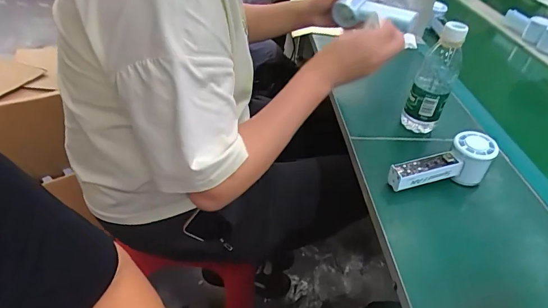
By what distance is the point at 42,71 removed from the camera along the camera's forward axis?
1930 millimetres

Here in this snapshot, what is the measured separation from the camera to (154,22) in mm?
391

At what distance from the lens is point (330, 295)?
1.22m

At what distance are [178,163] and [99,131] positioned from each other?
0.17m

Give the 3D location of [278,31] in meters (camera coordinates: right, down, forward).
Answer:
(0.010, -0.296, 0.909)

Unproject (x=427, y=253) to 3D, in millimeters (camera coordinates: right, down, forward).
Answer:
(193, 125, 473)

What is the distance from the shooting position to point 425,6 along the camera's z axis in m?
0.98

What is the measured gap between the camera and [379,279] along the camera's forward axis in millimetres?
1214

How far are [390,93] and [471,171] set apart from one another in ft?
1.54

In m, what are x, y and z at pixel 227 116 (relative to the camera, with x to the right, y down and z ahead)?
(-0.059, -0.048, 0.475)

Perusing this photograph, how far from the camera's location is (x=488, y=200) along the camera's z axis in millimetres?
550

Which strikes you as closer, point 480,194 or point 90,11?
point 90,11

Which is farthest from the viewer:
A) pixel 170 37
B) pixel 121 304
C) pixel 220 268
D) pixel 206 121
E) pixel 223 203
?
pixel 220 268

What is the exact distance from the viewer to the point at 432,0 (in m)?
0.99

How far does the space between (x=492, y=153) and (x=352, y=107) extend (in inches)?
18.88

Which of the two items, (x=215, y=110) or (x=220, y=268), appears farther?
(x=220, y=268)

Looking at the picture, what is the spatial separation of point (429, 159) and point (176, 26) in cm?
38.8

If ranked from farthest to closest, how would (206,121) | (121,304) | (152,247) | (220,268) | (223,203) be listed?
1. (220,268)
2. (152,247)
3. (223,203)
4. (206,121)
5. (121,304)

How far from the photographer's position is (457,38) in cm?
58.3

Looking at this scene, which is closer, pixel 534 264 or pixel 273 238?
pixel 534 264

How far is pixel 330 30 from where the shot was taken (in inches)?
34.02

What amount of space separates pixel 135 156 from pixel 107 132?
5.0 centimetres

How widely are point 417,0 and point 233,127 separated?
2.463 ft
